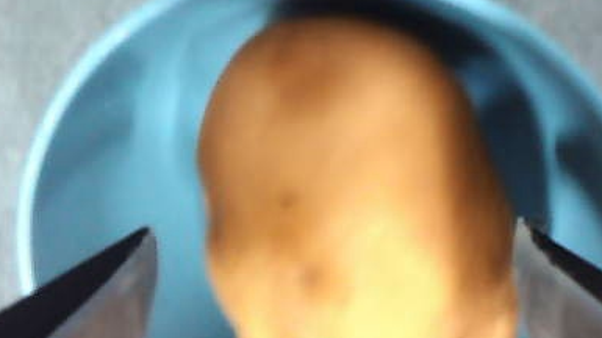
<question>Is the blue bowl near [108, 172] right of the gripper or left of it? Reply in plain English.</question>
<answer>Looks like left.</answer>
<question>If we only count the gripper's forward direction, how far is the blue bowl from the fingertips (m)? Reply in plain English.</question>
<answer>Approximately 0.026 meters.</answer>
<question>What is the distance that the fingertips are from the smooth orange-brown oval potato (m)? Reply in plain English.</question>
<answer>Close to 0.009 meters.</answer>
